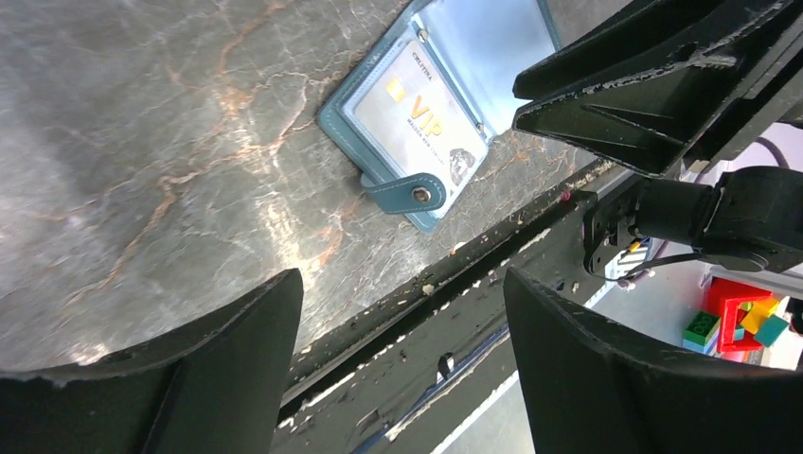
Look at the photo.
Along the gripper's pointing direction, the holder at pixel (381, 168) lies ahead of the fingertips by 8.9 cm.
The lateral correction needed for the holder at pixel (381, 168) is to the left.
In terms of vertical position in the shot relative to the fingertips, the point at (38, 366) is further down.
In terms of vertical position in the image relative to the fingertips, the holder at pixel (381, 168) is further up.
